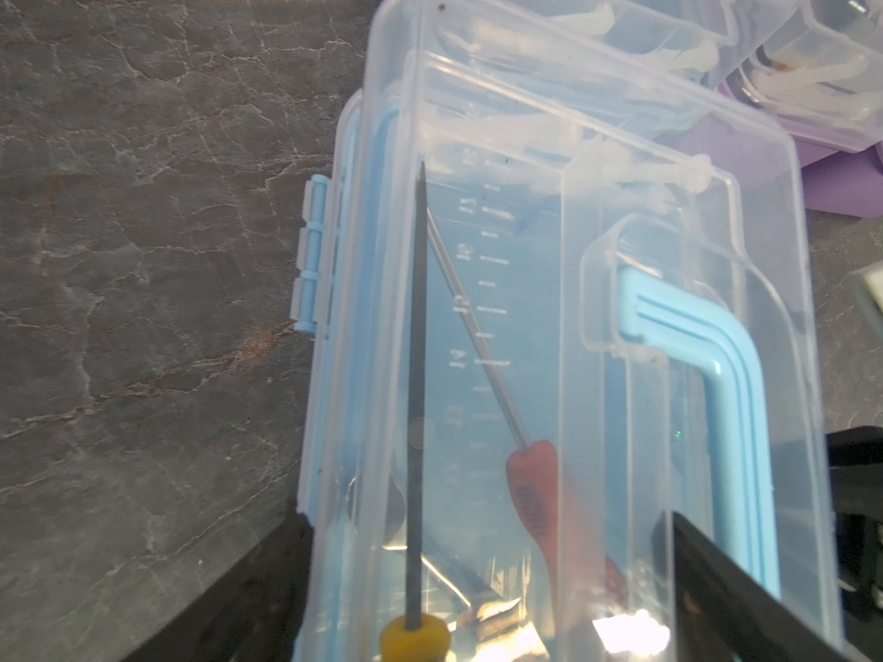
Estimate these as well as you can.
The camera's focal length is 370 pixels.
Operator: Is the lid at column 858, row 60 on the gripper's right or left side?
Robot: right
Operator: The lid at column 858, row 60 — how far ahead of the fingertips along the approach axis? (in centimeters) No need to be exact. Number only.
Robot: 17
Operator: on the wrist cam picture how far up or down is the lid at column 858, row 60 from where the fingers aim
(in centimeters) No need to be exact.
Robot: up: 12
